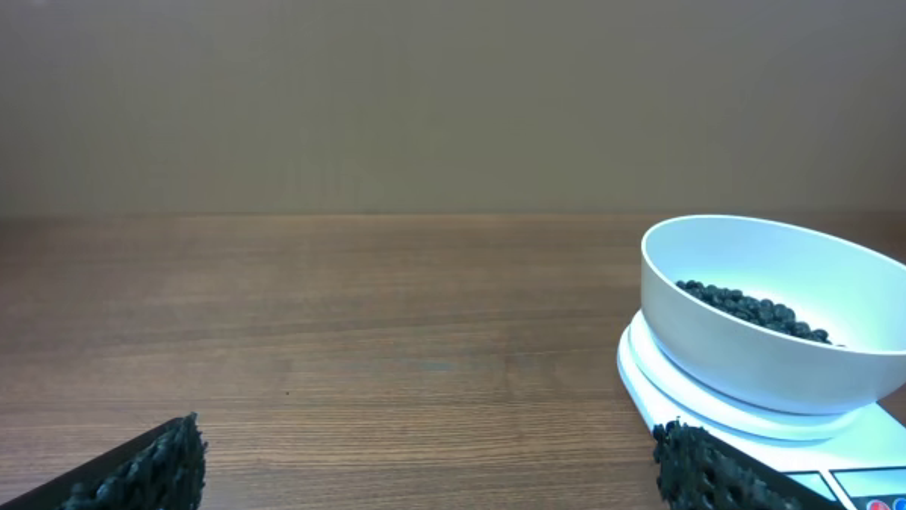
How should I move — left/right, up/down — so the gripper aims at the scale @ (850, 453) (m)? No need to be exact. 0.23 m right and 0.14 m down should do it.
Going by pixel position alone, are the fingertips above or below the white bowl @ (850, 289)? In the shot, the fingertips are below the white bowl @ (850, 289).
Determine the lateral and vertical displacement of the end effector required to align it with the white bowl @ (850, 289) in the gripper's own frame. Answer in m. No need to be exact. The sideways and vertical offset from the gripper's axis to the white bowl @ (850, 289) is 0.28 m right and 0.08 m down.
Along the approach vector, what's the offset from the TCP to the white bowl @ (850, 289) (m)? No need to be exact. About 0.22 m, forward only.
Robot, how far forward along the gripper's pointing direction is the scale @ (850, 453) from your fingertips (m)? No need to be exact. Looks like 0.13 m.
